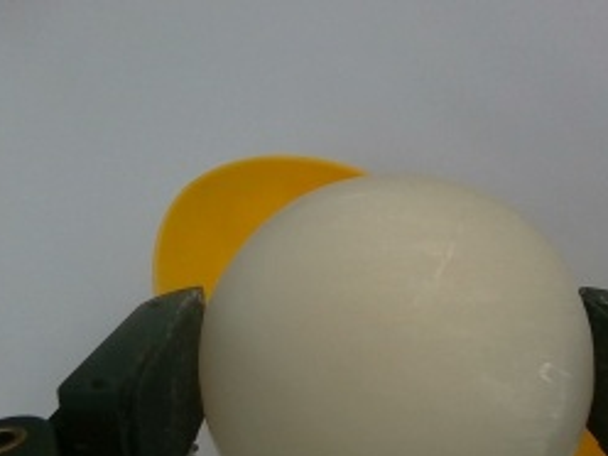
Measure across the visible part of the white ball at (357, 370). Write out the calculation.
Real size ≈ 6.5 cm
Edges: (202, 370), (592, 370)
Size in the image = 592 - 202 = 390 px
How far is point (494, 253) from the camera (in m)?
0.087
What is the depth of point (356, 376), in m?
0.081
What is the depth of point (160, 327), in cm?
8.0
